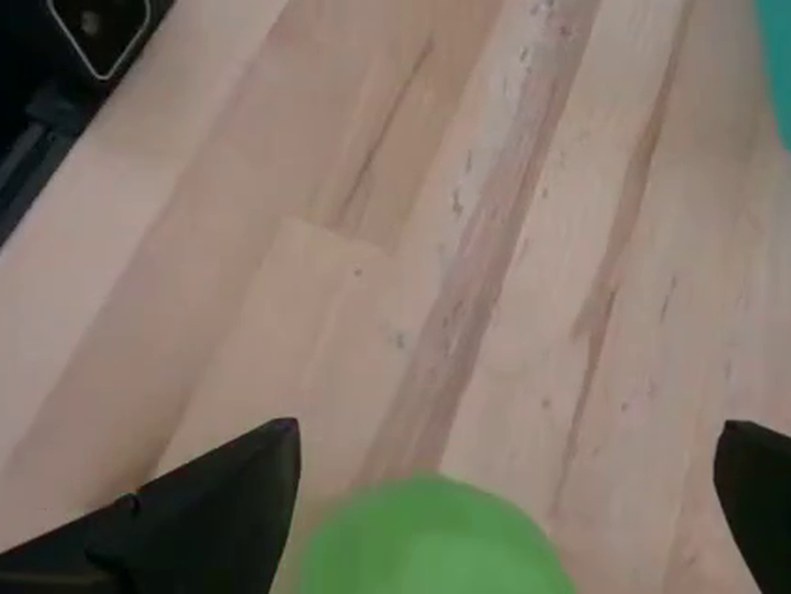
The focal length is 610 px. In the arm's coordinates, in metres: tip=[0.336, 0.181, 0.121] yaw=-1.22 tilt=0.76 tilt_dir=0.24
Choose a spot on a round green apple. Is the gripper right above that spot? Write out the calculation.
Round green apple: at (433, 574)
Going straight down, the gripper lands at: (443, 515)
Offset right in the image ≈ -0.004 m
Offset up in the image ≈ -0.019 m
Image right, in the arm's axes = (cos(yaw), sin(yaw)) = (cos(-1.22), sin(-1.22)) = (0.344, -0.939)
Image up, in the arm's axes = (-sin(yaw), cos(yaw)) = (0.939, 0.344)
Move = offset right · image right + offset up · image up = -0.004 · (0.344, -0.939) + (-0.019) · (0.939, 0.344) = (-0.019, -0.003) m
Goal = tip + move = (0.336, 0.181) + (-0.019, -0.003) = (0.317, 0.178) m
Distance to move = √((-0.019)² + (-0.003)²) = 0.019 m
Lined up (within 0.02 m)? 0.019 < 0.02, so yes
